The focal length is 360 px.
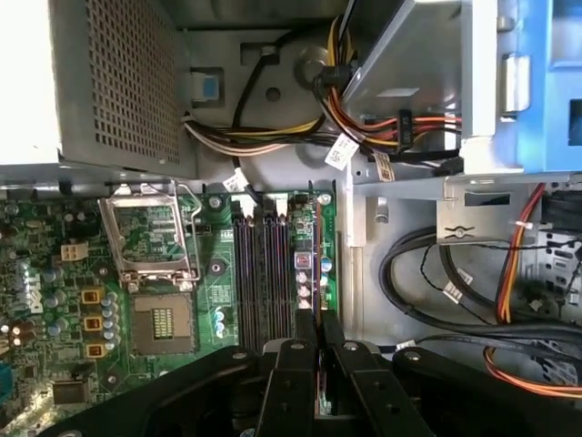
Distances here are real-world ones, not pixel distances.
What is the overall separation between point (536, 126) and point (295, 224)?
16.4cm

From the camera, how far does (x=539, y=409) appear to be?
0.262ft

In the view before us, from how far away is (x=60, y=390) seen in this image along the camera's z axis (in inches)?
9.54

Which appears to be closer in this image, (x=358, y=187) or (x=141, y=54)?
(x=141, y=54)

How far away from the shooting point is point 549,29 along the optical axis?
0.082 meters

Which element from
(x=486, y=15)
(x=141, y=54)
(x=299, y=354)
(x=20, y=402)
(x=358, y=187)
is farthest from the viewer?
(x=20, y=402)

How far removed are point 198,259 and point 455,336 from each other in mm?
182

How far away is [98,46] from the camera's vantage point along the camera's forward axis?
11.4 centimetres

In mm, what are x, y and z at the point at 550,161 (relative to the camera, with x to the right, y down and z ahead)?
(63, -15, 86)

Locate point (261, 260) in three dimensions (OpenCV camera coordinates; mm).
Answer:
(-20, 25, 234)

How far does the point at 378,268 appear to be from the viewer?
259mm

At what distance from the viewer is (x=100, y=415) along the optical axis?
7.9 cm

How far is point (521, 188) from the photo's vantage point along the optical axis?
19.7 centimetres

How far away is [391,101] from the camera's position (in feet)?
0.637

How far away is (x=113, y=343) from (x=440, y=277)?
23.1 cm

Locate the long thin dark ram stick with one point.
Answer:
(317, 264)

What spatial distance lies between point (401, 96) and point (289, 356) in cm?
14.0
